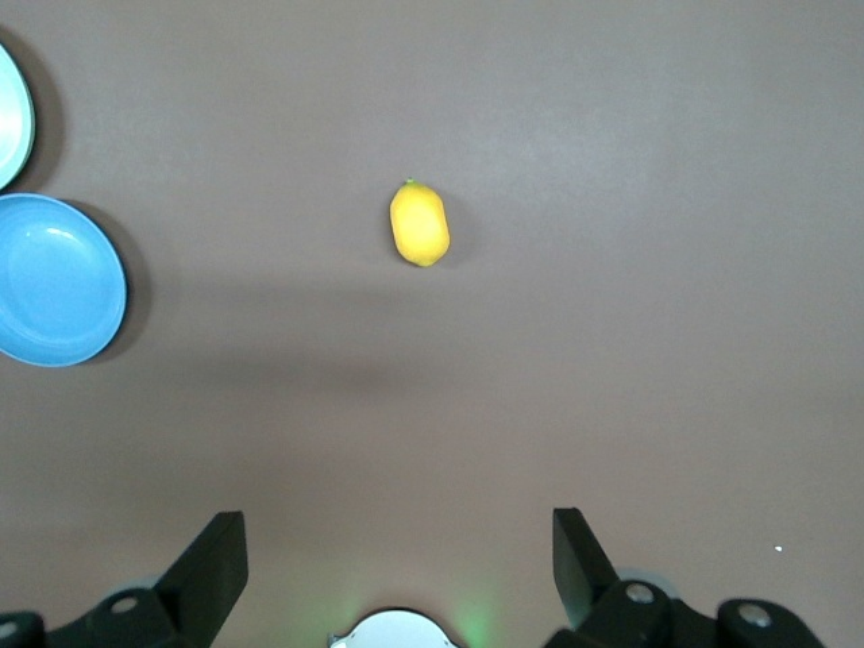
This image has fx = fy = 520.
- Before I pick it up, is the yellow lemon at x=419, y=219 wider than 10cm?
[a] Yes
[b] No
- b
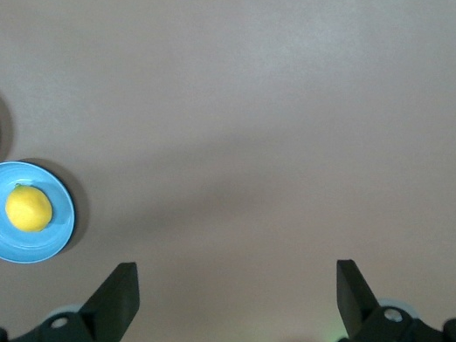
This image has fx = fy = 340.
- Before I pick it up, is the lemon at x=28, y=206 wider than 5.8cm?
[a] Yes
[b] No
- a
